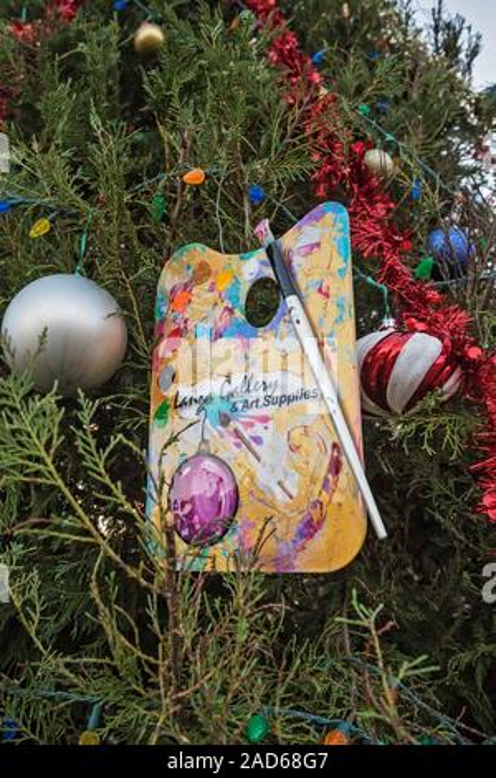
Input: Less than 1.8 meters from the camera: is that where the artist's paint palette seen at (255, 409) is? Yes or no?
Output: yes
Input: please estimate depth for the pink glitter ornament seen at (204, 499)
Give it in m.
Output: 1.20 meters
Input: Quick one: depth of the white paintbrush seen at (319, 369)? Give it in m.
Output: 1.20 meters
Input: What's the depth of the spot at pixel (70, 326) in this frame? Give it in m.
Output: 1.27 meters
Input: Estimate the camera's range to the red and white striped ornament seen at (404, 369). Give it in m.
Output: 1.27 meters
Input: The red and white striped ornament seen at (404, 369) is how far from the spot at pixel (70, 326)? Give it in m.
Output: 0.38 meters
